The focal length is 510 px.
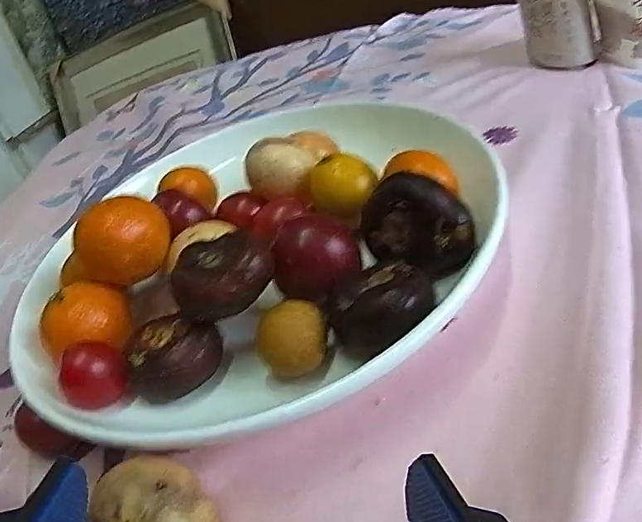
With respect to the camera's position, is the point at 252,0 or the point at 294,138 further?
the point at 252,0

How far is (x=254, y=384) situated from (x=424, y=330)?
0.074m

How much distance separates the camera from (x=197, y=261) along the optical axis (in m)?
0.194

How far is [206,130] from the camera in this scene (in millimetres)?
475

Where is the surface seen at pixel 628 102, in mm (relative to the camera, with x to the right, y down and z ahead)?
(217, -116, 298)

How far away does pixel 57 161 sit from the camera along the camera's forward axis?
1.913 feet

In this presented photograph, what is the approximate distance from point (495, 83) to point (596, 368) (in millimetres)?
291

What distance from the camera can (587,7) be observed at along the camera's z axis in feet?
1.129

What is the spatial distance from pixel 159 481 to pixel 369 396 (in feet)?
0.266

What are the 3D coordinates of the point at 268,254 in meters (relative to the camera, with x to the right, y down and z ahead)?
(-0.019, -0.002, 0.191)

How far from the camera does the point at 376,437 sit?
0.542 ft

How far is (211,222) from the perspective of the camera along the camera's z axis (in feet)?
0.777

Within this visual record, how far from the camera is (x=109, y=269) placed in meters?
0.215

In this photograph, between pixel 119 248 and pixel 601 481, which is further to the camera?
pixel 119 248

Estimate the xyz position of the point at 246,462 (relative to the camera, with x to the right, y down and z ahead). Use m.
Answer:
(-0.026, 0.072, 0.170)

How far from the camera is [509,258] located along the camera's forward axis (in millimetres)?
217

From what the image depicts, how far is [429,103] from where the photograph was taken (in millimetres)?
379

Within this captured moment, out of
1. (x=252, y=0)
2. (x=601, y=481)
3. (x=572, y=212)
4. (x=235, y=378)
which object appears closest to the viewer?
(x=601, y=481)

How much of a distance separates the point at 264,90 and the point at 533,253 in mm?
399

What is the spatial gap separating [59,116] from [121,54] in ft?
1.273

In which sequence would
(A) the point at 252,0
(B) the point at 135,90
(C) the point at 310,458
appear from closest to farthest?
(C) the point at 310,458, (A) the point at 252,0, (B) the point at 135,90

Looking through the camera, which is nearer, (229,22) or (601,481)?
(601,481)

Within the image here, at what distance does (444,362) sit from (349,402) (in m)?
0.038
